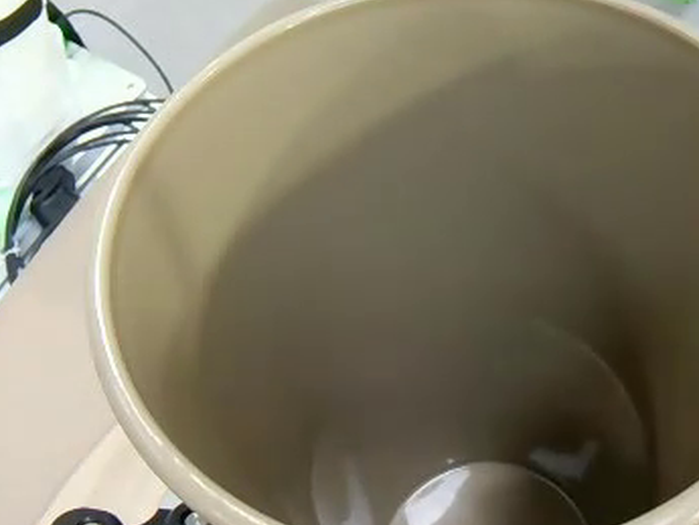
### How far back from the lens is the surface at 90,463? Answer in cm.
41.4 cm.

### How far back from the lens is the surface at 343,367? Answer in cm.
14.8 cm.

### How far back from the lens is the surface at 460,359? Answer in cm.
15.2 cm.

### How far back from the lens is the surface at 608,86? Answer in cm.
10.7 cm.

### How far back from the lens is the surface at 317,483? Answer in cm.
14.8 cm.

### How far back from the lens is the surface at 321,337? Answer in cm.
14.0 cm.

